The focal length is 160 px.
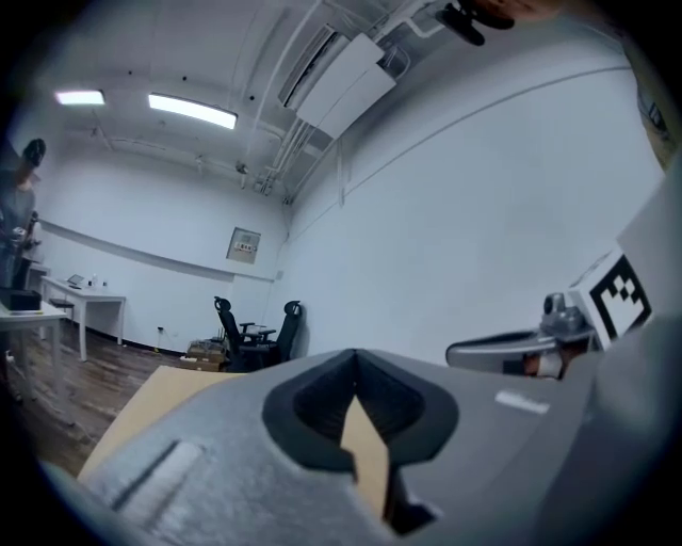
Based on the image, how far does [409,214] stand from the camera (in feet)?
2.635

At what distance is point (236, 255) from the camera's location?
2.176 meters

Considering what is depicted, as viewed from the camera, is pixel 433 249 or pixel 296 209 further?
pixel 296 209

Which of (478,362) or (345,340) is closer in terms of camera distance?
(478,362)

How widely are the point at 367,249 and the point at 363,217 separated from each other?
0.864 feet

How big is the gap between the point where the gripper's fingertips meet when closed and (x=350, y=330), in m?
0.937

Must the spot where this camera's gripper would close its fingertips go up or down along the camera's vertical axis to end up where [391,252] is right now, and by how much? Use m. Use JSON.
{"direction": "up", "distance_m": 0.160}

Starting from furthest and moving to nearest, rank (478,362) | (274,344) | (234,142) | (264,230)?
(264,230), (234,142), (274,344), (478,362)

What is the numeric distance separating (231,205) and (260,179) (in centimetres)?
61.8

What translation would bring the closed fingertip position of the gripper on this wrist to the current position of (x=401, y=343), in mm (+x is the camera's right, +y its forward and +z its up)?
(242, 584, -285)

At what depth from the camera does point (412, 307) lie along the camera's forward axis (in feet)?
2.273

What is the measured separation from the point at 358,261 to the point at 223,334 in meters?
2.272

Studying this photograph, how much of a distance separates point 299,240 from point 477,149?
2.022 metres

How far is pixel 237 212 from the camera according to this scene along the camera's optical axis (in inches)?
86.50

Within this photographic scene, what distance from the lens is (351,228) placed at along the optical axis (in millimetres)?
1211

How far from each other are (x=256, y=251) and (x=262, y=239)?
0.226 meters

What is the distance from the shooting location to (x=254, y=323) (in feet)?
6.875

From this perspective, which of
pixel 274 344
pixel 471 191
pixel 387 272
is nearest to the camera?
pixel 471 191

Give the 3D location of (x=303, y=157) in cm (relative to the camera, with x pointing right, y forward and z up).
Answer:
(-63.0, 196.0, 162.6)

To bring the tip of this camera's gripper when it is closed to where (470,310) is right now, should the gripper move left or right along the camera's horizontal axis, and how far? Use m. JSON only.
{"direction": "right", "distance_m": 0.443}

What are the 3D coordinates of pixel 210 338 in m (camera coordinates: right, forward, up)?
(-2.047, 1.871, -1.002)

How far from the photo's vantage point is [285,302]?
2.022 meters

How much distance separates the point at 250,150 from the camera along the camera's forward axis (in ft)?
5.774

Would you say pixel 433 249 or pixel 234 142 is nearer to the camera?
pixel 433 249

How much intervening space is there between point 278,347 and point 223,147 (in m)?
2.763

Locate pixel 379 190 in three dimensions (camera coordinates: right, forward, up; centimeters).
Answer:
(22.4, 103.5, 56.5)

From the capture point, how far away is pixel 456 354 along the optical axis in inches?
5.30
